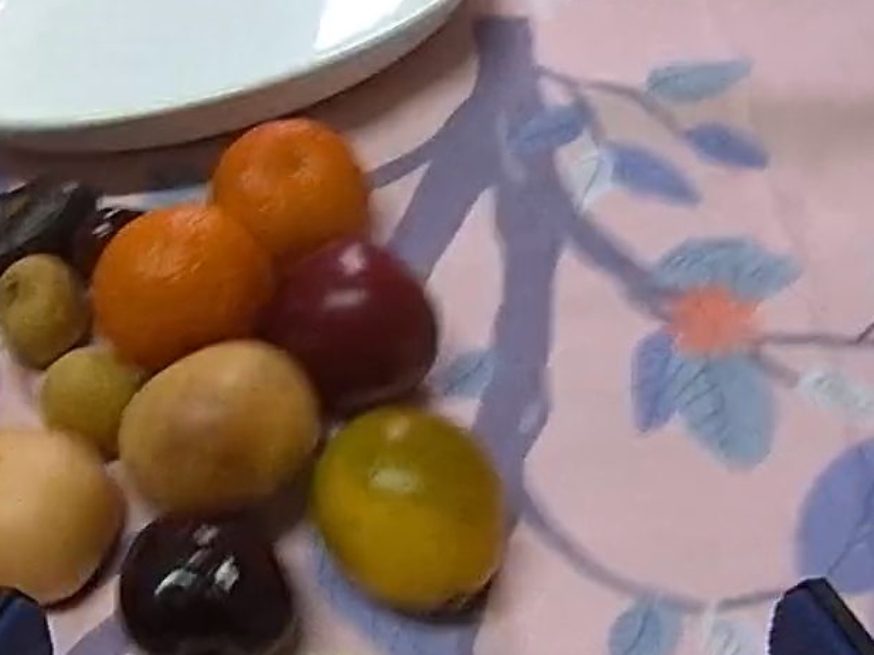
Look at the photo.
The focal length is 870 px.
### Where should a robot be, left or right of the tan fruit at pixel (x=223, y=424), to pull it away from the side edge of the picture it's nearest?
right

### From the viewpoint of someone looking back toward the camera, is the tan fruit at pixel (x=223, y=424) on their left or right?
right

